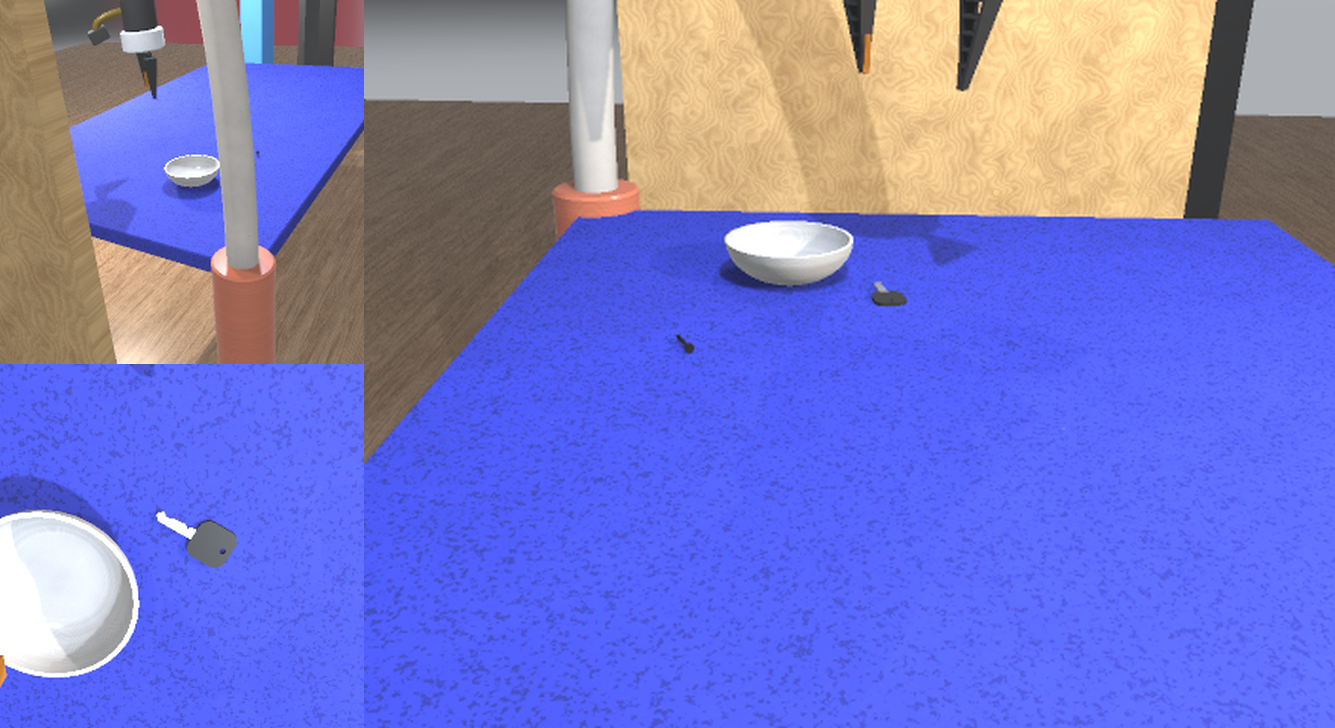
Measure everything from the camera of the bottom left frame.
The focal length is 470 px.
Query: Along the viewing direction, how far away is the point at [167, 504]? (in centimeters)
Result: 28.8 centimeters
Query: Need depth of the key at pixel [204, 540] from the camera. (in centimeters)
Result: 29.4 centimeters
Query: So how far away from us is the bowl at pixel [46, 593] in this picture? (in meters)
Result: 0.308 meters
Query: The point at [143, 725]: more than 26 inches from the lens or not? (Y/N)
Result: N
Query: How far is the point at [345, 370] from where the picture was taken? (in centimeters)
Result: 25.8 centimeters
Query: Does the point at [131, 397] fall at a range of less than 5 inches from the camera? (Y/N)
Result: N
